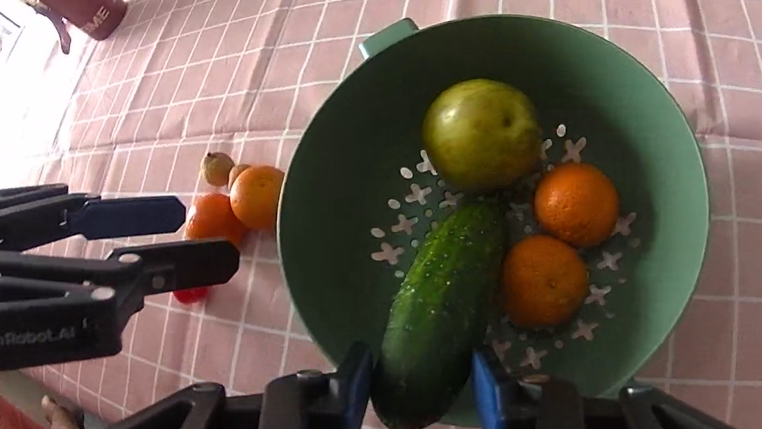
On the image's horizontal axis, does the pear fall left or right of the bowl at pixel (329, 222)?
1: right
2: left
1
The cucumber is the target. Does the pear need to go farther from the camera or closer to it to reach it? Pick one.
1: farther
2: closer
2
in the image, relative to the cucumber, is the loose oranges left or right?
1: right
2: left
2
Given a maximum jaw aperture of 0.03 m, is the pear narrow enough to be grasped between the jaws?
1: Yes
2: No
2
To get the cucumber onto the bowl at pixel (329, 222), is the required image direction down or up?
1: up
2: down
1
From the camera's point of view, does the cucumber need to move closer or farther to get to the loose oranges?
1: farther
2: closer
1
If the bowl at pixel (329, 222) is the reference, is the cucumber closer to the camera or farther away?
1: farther
2: closer
2
